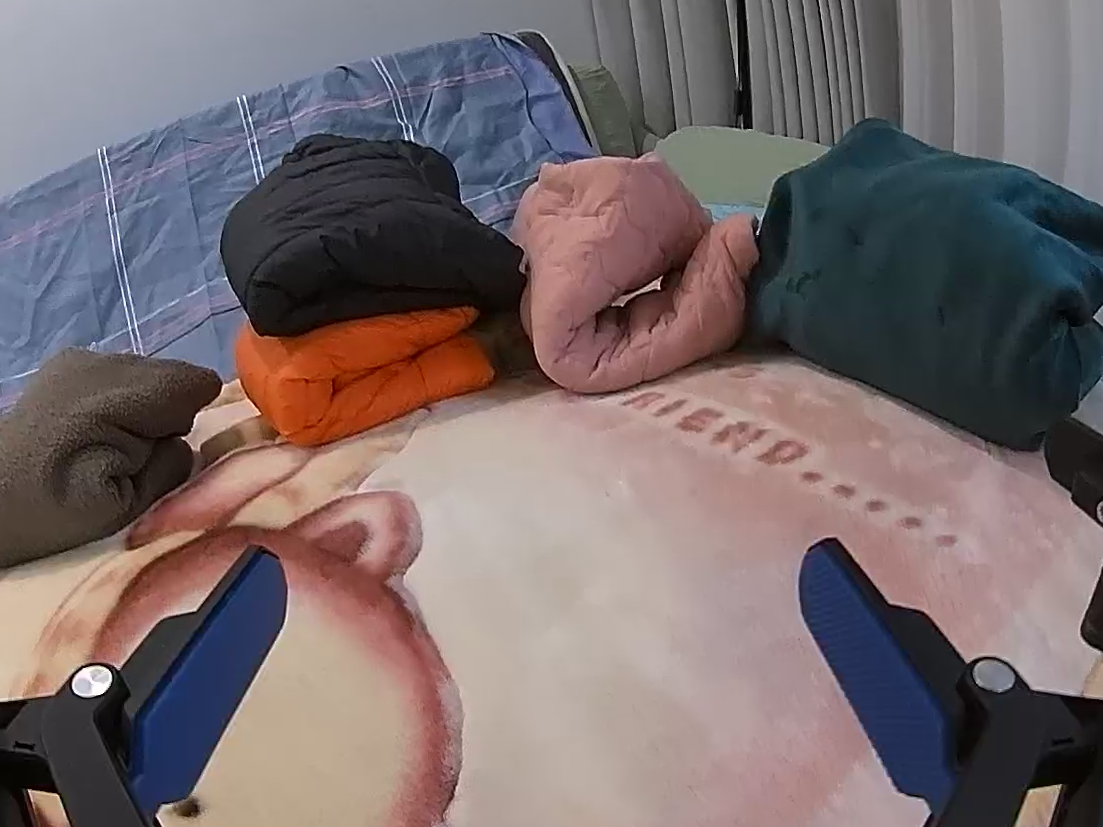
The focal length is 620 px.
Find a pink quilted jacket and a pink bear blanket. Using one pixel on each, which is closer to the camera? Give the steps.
Pink quilted jacket: at (624, 281), depth ≈ 49.9 cm
Pink bear blanket: at (608, 623), depth ≈ 26.6 cm
Depths: 26.6 < 49.9
Closer: pink bear blanket
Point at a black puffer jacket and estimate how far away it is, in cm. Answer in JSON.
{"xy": [366, 239], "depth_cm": 46.7}
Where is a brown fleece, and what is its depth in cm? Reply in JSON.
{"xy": [45, 448], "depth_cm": 37.1}
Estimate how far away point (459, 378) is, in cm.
52.9
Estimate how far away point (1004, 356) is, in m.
0.293
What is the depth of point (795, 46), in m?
1.007
